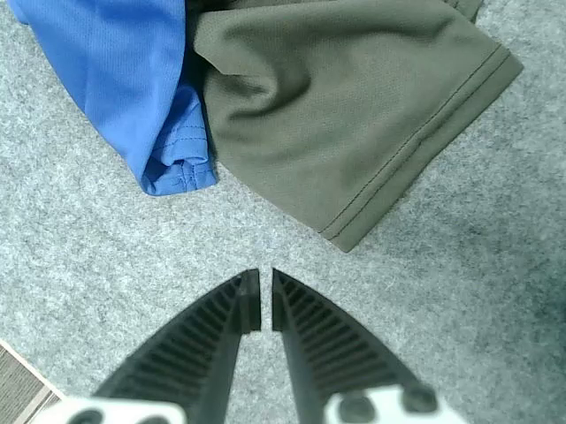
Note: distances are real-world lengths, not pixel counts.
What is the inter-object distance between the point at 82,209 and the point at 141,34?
4.50 inches

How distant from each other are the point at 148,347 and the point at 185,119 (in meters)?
0.15

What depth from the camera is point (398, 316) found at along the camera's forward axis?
23.3 centimetres

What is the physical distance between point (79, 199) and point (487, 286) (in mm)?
248

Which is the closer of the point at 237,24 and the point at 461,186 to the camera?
the point at 237,24

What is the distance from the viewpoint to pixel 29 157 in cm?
24.9

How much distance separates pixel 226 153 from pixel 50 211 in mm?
118

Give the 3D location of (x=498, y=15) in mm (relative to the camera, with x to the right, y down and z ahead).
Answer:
(121, -111, 223)

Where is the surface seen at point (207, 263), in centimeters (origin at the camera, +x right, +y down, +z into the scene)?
(-4.5, 3.1, 24.2)

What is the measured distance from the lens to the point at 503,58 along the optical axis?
0.21 meters

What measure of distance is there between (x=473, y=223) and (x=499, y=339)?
0.224 feet

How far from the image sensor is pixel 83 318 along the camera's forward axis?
25.0 centimetres

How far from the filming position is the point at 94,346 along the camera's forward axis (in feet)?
0.82

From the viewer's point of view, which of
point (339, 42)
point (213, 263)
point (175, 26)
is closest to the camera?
point (175, 26)

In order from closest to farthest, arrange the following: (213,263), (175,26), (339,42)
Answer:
(175,26)
(339,42)
(213,263)

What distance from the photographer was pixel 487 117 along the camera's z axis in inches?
8.79

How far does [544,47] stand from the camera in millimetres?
220

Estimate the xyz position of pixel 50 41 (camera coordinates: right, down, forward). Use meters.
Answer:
(-0.116, -0.086, 0.201)

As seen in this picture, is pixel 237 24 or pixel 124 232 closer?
pixel 237 24

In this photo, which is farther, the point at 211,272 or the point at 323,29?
the point at 211,272

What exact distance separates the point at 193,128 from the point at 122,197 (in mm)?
65

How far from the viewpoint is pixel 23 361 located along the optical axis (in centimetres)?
25.4

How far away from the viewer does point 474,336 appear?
231 mm
